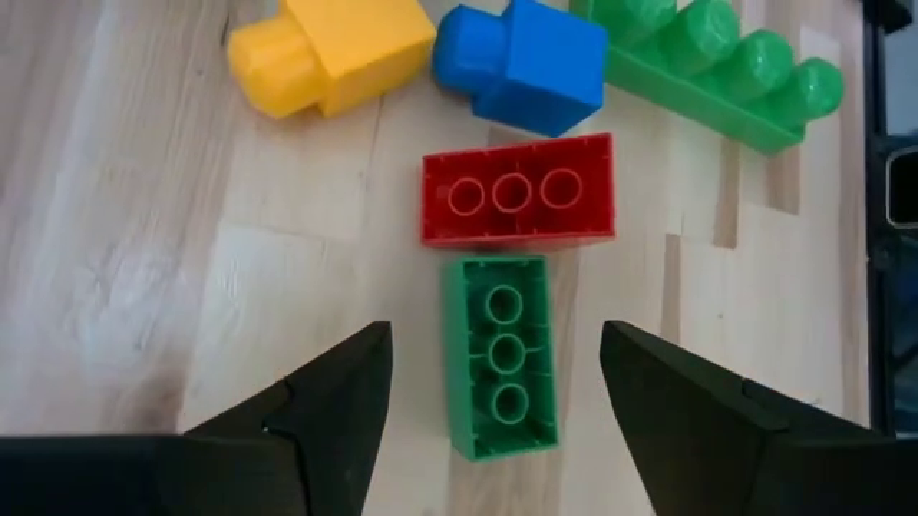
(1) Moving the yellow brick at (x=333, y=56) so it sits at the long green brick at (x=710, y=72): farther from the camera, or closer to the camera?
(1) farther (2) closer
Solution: 1
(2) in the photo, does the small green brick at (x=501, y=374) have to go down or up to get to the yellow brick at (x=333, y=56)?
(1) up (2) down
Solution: 1
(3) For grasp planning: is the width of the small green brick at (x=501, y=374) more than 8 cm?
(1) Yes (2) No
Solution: 2
